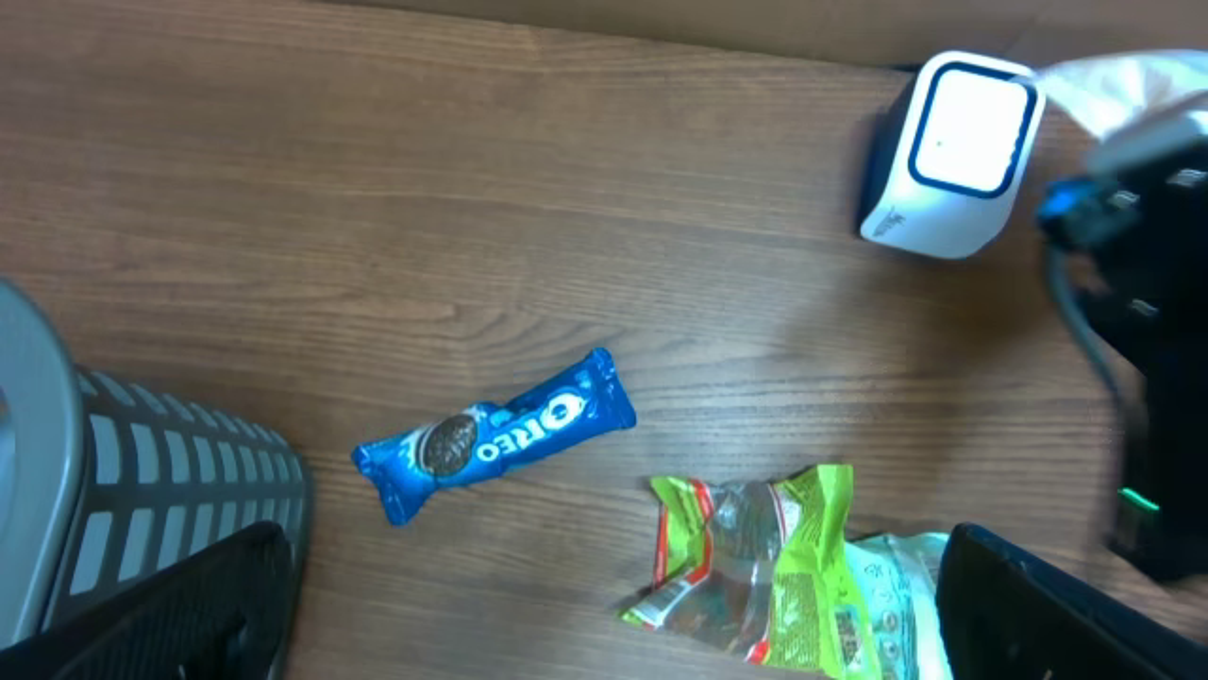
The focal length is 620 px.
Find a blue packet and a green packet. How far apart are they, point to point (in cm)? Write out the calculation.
Blue packet: pixel (497, 437), depth ≈ 42.6 cm
Green packet: pixel (803, 601), depth ≈ 40.4 cm
Offset in the image plane ≈ 23.2 cm
Depth offset = 42.6 − 40.4 = 2.2 cm
Total distance = √(offset in the image plane² + depth offset²) = √(23.2² + 2.2²) = 23.3 cm
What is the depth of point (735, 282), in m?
0.481
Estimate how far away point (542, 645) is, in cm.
42.8
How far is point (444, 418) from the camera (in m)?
0.458
